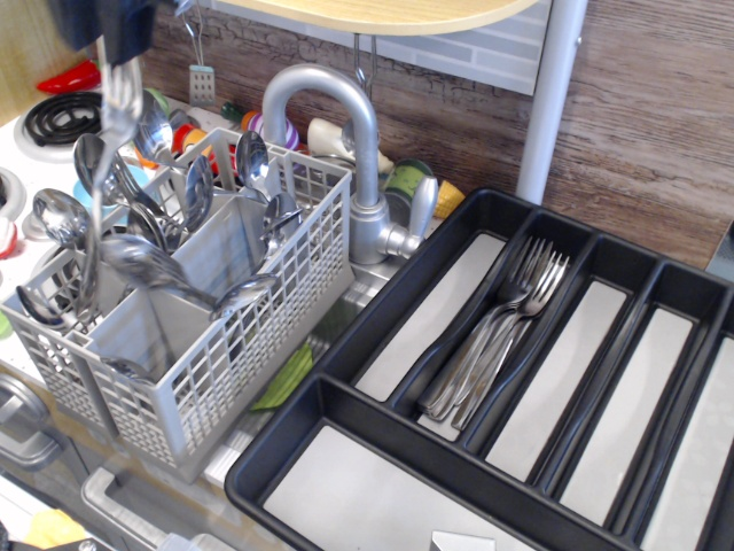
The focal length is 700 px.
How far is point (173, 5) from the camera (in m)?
0.325
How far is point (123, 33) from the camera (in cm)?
33.7
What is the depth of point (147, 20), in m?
0.354
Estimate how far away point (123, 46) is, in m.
0.342
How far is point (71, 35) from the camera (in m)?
0.354
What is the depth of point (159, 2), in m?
0.327
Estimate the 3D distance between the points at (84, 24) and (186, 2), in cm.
7.0
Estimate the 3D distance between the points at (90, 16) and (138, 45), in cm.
3.0
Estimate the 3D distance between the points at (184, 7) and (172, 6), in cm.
0.5
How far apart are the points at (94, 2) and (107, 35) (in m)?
0.034
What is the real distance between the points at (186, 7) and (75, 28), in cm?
6.9
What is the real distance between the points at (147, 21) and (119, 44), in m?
0.023
